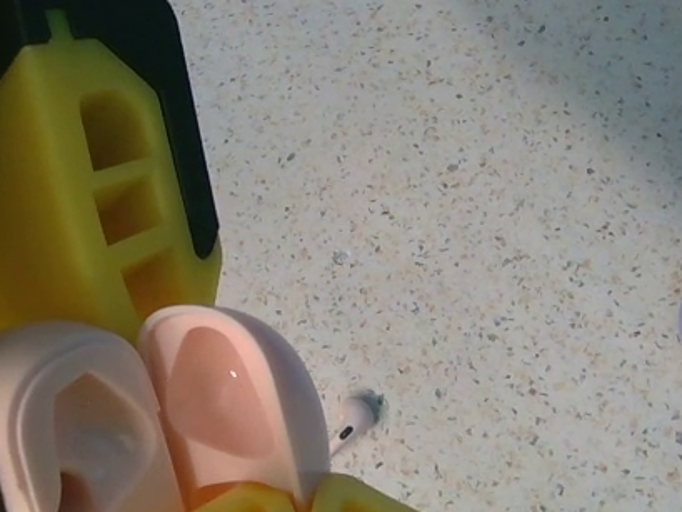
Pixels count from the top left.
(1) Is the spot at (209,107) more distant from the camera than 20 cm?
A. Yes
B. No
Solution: A.
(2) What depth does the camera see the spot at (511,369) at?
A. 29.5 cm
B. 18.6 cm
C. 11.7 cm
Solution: A.
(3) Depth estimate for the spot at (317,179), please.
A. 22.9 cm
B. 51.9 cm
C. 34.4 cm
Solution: C.
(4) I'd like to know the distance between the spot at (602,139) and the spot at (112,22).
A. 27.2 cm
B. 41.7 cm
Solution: A.
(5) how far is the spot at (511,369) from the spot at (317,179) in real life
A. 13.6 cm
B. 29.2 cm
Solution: A.
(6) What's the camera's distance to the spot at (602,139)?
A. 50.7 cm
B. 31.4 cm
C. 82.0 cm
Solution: B.
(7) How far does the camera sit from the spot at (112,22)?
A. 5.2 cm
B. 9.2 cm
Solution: B.
